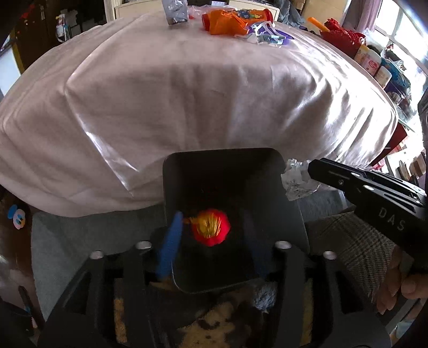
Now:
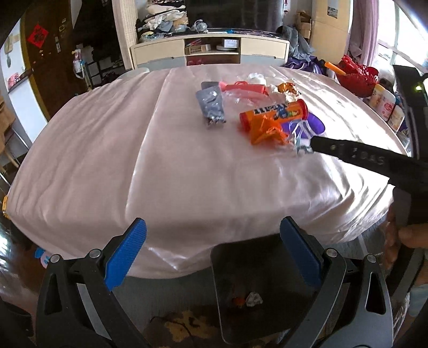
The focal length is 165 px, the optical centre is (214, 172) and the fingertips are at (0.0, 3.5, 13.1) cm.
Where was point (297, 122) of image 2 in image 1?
[260, 23]
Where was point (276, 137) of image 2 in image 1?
[236, 27]
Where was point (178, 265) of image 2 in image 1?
[128, 180]
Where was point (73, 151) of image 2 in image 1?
[43, 71]
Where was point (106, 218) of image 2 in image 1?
[50, 91]
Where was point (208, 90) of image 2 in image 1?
[174, 0]
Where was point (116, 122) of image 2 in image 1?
[89, 41]
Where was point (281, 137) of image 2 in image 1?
[240, 27]
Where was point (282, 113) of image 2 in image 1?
[244, 14]
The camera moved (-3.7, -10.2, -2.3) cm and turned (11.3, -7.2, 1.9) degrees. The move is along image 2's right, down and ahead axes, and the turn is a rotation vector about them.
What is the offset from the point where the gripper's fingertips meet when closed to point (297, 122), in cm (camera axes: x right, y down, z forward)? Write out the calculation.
Match in image 1: (260, 23)
Lens distortion: too large to triangulate
Depth by eye ≈ 19.8 cm
Right of the camera ≈ 11.3 cm
Down from the camera ≈ -6.8 cm
Offset = (right, down, depth) − fingertips = (11.3, -6.8, 19.8) − (0.0, 3.5, 13.1) = (11.3, -10.3, 6.7) cm
Would closing now pinch that exact spot? no
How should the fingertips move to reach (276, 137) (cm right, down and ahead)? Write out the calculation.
Match in image 1: (236, 27)
Lens distortion: too large to triangulate
Depth by eye ≈ 18.5 cm
Right of the camera ≈ 7.5 cm
Down from the camera ≈ -4.2 cm
Offset = (right, down, depth) − fingertips = (7.5, -4.2, 18.5) − (0.0, 3.5, 13.1) = (7.5, -7.7, 5.4) cm
Would closing now pinch that exact spot? no
